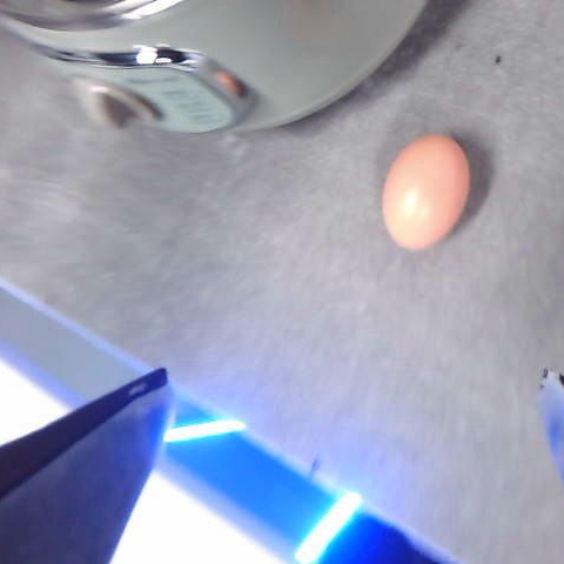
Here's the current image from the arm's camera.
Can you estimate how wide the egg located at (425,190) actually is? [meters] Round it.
0.04
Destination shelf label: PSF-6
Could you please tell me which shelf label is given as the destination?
The destination shelf label is PSF-6.
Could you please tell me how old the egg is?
Can't tell from the photo.
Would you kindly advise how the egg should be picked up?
Grip it gently and evenly around its sides, since it may crack if squeezed.
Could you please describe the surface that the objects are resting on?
They are resting on a grey, slightly mottled surface.
